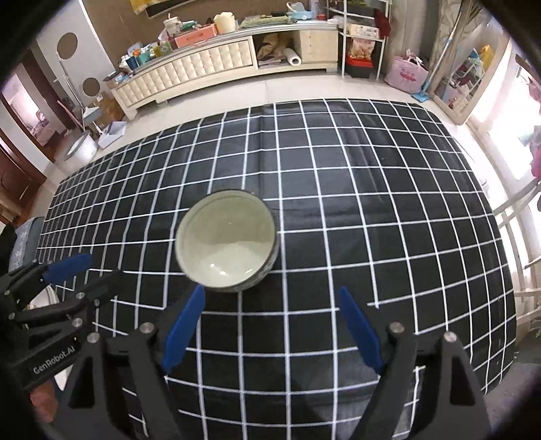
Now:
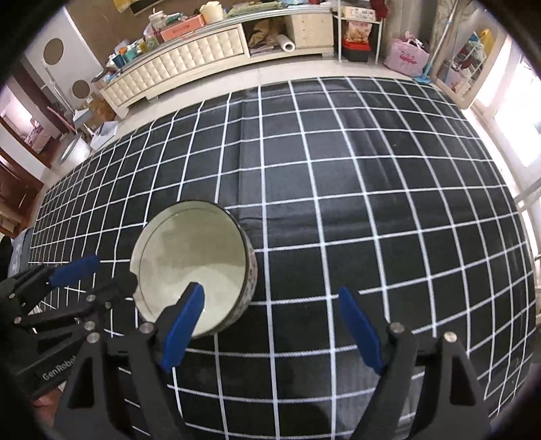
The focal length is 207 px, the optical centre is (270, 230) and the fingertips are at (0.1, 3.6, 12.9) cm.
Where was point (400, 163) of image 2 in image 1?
[386, 173]
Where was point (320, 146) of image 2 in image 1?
[323, 157]
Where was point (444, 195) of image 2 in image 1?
[421, 197]
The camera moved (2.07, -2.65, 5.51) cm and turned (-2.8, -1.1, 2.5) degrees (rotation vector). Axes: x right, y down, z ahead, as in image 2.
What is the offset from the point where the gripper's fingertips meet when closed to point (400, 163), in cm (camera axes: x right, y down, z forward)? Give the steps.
In image 1: (386, 173)
Lens distortion: too large to triangulate
Estimated depth ≈ 18.6 cm
Right of the camera ≈ 14.3 cm
Down from the camera ≈ -7.2 cm
From the fingertips = (right, down, depth) - fingertips = (14.3, -7.2, 18.6) - (0.1, 3.6, 12.9) = (14.2, -10.8, 5.7) cm
Would closing now pinch that exact spot? no
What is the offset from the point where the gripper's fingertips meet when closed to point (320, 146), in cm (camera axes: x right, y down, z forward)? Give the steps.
In image 1: (323, 157)
Lens distortion: small
Without the rotation = (323, 157) rotated by (2.8, 1.1, -2.5) degrees = (325, 143)
Disparity in x = 325 - 320 = 5 px, too small to triangulate
Estimated depth ≈ 20.9 cm
Right of the camera ≈ 5.4 cm
Down from the camera ≈ -9.2 cm
From the fingertips = (right, down, depth) - fingertips = (5.4, -9.2, 20.9) - (0.1, 3.6, 12.9) = (5.3, -12.8, 8.0) cm
Would closing now pinch that exact spot? no
